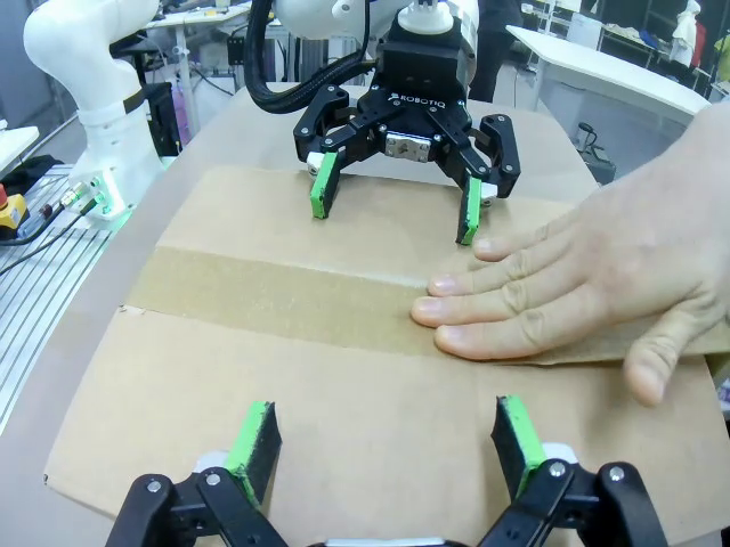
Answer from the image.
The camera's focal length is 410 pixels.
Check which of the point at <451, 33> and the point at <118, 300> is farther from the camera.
point at <118, 300>
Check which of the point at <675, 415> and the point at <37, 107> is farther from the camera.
point at <37, 107>
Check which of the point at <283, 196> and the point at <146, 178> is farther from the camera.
point at <146, 178>
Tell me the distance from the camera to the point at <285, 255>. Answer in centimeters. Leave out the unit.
23.0
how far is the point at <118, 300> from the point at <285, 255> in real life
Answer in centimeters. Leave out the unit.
20.7
